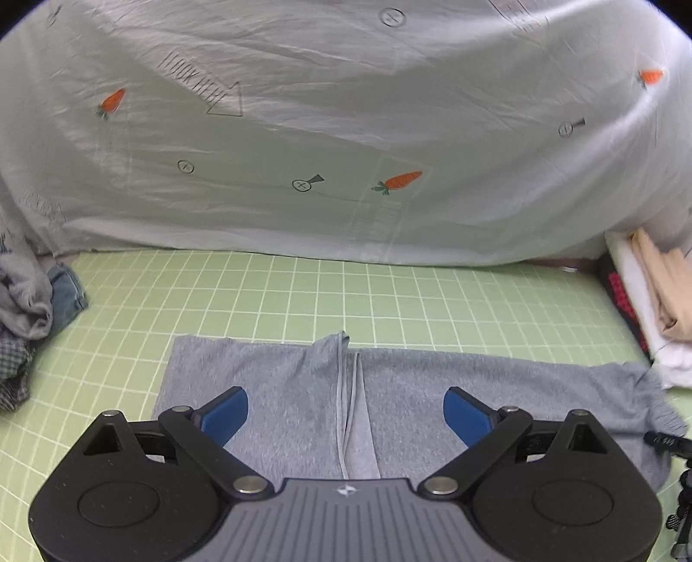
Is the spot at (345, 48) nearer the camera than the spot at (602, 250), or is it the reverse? spot at (345, 48)
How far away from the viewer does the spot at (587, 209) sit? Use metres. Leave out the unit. 0.414
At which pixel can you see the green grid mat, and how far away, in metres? (389, 302), 0.462 meters
